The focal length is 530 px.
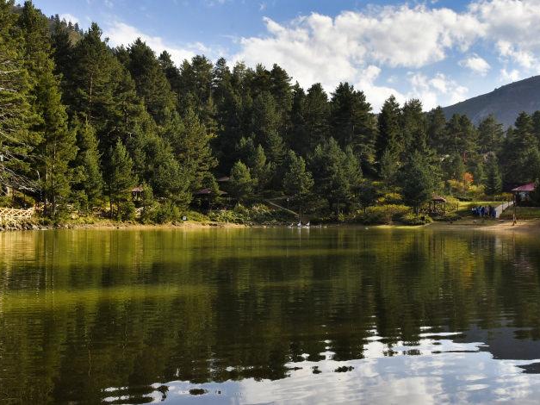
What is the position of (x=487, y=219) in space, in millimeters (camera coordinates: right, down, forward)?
(28997, 2246, 71814)

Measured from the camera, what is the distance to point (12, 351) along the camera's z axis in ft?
26.6

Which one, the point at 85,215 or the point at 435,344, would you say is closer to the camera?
the point at 435,344

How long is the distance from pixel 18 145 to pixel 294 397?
2237 inches

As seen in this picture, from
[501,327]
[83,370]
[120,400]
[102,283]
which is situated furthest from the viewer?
[102,283]

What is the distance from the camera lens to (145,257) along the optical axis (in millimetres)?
24726

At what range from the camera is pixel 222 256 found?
2593 centimetres

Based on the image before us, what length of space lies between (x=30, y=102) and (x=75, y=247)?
34413 mm

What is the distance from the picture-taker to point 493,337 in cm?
993

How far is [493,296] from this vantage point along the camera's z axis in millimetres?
14402

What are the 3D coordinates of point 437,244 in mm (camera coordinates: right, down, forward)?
(11666, 2913, 37333)

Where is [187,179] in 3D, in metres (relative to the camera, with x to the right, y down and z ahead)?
(-12.05, -3.31, 76.06)

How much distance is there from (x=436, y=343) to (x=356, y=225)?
71.5m

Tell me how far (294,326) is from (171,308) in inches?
126

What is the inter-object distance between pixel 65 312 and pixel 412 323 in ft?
24.3

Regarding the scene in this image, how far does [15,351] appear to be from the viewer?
26.7 ft

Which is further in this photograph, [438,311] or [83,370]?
[438,311]

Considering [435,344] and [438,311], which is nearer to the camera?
[435,344]

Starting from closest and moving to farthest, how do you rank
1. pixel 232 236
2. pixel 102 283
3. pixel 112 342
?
pixel 112 342, pixel 102 283, pixel 232 236

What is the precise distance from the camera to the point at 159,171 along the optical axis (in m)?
73.8

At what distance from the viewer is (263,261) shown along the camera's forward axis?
23.7 meters

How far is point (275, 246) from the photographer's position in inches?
1331

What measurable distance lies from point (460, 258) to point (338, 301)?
14384 mm
